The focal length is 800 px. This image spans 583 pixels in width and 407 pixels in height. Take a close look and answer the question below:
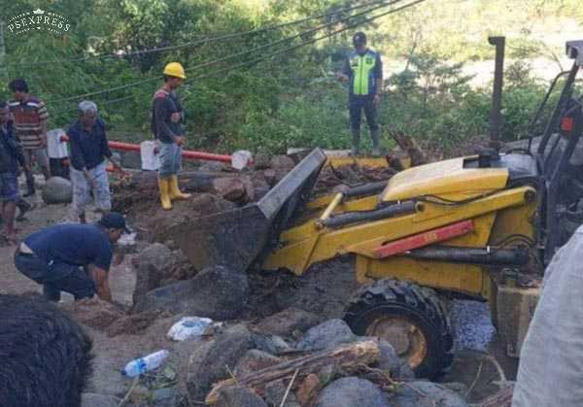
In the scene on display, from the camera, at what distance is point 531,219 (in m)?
5.77

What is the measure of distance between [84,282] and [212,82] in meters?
9.82

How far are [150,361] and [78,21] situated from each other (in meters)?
12.0

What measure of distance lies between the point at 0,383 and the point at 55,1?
15.1 metres

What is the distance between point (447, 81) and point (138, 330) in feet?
35.3

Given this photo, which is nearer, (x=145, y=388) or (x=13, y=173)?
(x=145, y=388)

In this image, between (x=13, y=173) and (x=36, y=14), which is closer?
(x=13, y=173)

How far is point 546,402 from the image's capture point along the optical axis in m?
1.60

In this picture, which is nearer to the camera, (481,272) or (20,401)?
(20,401)

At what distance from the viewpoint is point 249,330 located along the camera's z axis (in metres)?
5.30

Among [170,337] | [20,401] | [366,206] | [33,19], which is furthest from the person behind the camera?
[33,19]

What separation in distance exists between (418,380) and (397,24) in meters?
15.2

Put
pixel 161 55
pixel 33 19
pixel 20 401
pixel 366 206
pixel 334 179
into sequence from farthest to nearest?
pixel 161 55 → pixel 33 19 → pixel 334 179 → pixel 366 206 → pixel 20 401

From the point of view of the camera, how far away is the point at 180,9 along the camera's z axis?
17.7 metres

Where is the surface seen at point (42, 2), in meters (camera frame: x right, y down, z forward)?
(-4.58, -3.69, 14.77)

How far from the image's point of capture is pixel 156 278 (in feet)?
22.9

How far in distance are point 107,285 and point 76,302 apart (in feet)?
1.22

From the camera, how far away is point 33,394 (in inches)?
65.2

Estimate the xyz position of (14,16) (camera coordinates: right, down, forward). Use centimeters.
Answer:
(-517, -349, 1498)

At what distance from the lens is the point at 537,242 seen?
5.66 m

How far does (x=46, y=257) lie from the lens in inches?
243

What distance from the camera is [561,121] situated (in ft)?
18.8

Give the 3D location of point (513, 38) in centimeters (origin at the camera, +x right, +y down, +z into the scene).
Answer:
(485, -361, 1756)
